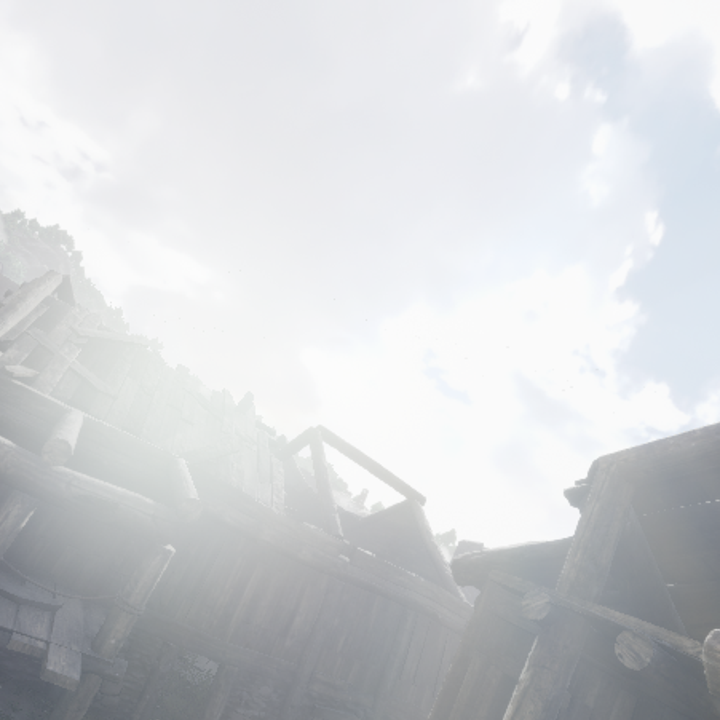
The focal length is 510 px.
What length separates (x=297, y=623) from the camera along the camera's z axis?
11.5 metres

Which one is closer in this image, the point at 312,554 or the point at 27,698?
the point at 27,698

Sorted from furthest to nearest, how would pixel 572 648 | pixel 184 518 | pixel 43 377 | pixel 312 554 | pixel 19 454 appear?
1. pixel 312 554
2. pixel 43 377
3. pixel 184 518
4. pixel 19 454
5. pixel 572 648

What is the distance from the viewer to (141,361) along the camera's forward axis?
13586 mm

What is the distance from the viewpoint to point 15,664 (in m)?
8.63

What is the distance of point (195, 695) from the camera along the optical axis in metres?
12.6

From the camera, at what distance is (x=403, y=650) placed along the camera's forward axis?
12.8 meters

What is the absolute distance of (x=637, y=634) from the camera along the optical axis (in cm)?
455

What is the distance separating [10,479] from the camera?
7134mm

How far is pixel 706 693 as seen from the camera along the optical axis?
5252 millimetres

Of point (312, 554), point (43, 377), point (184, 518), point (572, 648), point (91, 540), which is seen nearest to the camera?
point (572, 648)

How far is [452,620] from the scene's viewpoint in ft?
45.1

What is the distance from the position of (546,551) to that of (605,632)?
8.19 feet

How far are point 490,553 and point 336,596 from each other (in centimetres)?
478

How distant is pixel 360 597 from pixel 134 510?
6.79m

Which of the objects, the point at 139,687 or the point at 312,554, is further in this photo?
the point at 312,554

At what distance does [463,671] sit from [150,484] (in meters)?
6.72

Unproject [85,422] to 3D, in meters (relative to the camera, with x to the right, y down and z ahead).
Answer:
(-5.48, 1.26, 9.74)

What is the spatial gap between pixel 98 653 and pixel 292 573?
489 centimetres

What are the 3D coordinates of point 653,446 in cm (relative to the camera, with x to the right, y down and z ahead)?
(319, 97, 580)

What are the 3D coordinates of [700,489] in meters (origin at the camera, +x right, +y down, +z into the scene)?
(4.06, 1.58, 6.39)

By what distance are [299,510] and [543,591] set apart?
16332 millimetres
